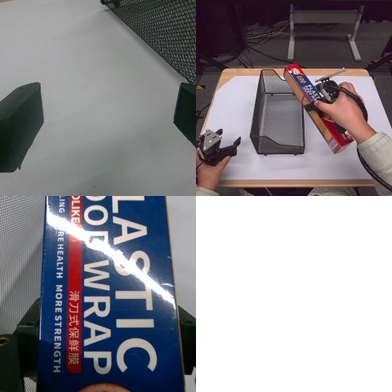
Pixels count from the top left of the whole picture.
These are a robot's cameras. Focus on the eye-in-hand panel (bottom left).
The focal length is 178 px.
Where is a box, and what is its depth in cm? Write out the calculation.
Position in the image: (109, 294)
Edge pixels: (41, 294), (175, 294)
Size in pixels = 175 - 41 = 134 px
Real size ≈ 5.3 cm
Depth = focal length * real size / size in pixels = 178 * 5.3 / 134 = 7.0 cm
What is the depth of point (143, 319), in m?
0.067
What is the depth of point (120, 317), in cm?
6.8
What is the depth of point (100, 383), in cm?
6.2
